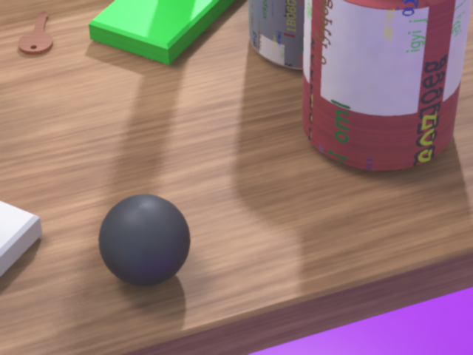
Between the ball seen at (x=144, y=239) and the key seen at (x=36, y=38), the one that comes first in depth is the ball.
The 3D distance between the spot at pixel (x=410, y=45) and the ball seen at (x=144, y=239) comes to 15.5 centimetres.
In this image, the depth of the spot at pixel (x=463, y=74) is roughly 65.6 centimetres.
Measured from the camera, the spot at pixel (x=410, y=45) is 53.4 centimetres away.
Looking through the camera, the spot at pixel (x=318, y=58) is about 56.1 centimetres away.
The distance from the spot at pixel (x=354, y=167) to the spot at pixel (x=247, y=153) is 5.8 centimetres.
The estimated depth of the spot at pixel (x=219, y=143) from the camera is 61.2 centimetres.
